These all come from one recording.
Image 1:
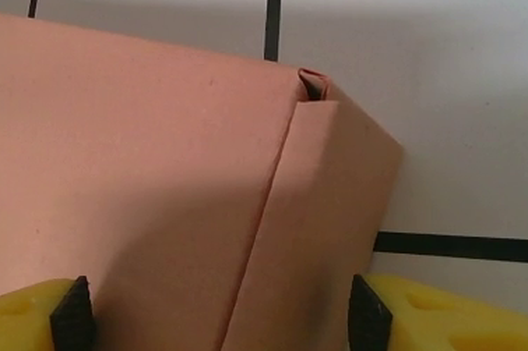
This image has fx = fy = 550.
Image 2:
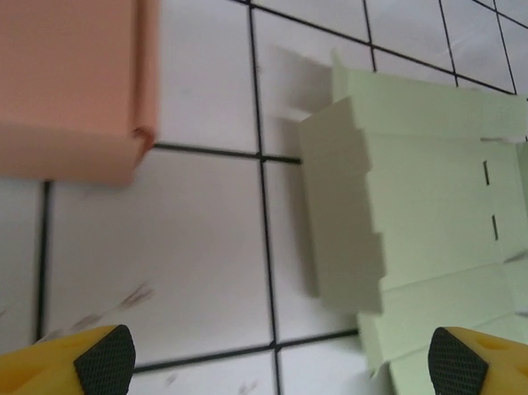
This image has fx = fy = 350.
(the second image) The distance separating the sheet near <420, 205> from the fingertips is 7.6 inches.
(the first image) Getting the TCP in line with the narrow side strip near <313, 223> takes 0.6 inches to the right and 0.7 inches up.
